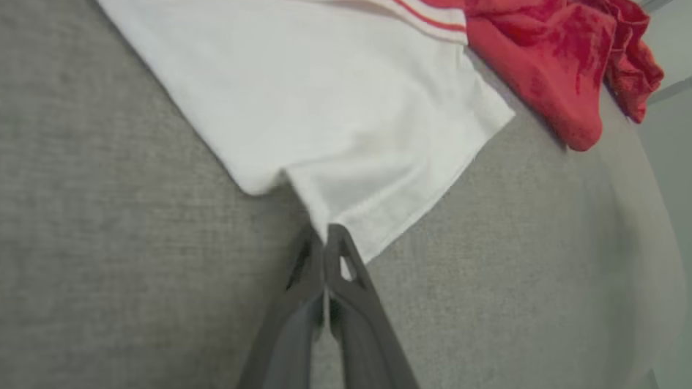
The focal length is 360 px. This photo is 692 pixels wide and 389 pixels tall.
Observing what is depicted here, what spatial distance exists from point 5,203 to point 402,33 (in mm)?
152

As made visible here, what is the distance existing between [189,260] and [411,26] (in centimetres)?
13.7

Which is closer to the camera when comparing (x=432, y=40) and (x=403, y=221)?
(x=403, y=221)

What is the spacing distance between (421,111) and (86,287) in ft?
0.44

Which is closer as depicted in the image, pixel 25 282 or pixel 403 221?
pixel 25 282

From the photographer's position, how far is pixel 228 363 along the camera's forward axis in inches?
3.75

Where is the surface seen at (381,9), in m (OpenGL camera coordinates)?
(0.015, 0.078, -0.154)

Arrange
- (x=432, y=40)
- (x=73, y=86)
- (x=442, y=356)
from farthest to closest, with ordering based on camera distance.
(x=432, y=40)
(x=442, y=356)
(x=73, y=86)

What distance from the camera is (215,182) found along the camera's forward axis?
0.10 m

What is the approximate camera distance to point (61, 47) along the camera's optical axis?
0.289 feet

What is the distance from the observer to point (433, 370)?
0.434 feet

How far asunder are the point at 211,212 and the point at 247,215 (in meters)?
0.01

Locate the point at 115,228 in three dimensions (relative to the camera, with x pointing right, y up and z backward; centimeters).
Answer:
(-5.7, -0.9, -8.6)

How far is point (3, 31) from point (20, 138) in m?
0.03

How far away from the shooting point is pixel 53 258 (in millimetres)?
77

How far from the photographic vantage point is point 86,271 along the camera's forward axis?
8.0cm

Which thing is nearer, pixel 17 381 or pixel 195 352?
pixel 17 381

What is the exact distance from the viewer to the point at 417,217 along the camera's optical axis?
0.472ft

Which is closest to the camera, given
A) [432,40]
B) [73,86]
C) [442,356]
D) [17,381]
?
[17,381]

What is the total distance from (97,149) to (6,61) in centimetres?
2.8

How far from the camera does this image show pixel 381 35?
0.504 ft

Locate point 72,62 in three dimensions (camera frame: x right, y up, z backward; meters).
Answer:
(-0.070, 0.034, -0.089)

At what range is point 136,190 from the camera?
0.299ft
